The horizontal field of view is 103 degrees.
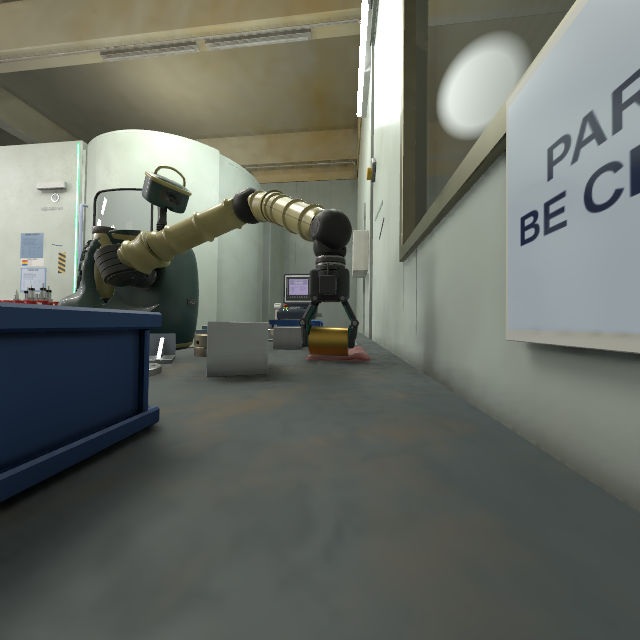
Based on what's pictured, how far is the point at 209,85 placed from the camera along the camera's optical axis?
3.707 m

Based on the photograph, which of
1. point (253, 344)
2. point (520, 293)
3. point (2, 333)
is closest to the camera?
point (2, 333)

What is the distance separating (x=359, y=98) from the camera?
7.387ft

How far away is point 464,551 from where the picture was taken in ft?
0.270

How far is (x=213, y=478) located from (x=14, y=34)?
522.5cm

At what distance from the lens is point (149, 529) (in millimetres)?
89

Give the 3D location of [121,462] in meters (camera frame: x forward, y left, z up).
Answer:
(0.132, 0.102, -0.074)

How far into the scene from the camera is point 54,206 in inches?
106.36

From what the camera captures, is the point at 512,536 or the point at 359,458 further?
the point at 359,458

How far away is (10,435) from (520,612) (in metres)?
0.184

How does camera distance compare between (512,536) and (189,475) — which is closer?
(512,536)

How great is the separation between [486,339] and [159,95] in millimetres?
5629

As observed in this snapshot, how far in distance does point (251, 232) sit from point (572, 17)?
335.3 cm

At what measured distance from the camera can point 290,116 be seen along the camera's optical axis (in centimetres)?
424.3

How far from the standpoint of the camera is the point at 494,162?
0.281 meters

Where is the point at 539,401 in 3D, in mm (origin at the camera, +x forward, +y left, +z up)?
(212, -182, -68)

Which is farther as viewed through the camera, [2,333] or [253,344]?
[253,344]

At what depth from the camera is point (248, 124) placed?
442.6cm

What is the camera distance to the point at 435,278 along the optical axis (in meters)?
0.466

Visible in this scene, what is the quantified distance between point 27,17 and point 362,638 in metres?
5.292

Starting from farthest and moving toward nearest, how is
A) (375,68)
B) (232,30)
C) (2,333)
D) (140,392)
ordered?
1. (232,30)
2. (375,68)
3. (140,392)
4. (2,333)

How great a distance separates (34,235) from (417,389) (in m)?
4.107

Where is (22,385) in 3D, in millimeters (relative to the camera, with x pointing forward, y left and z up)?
(108, 126, -28)
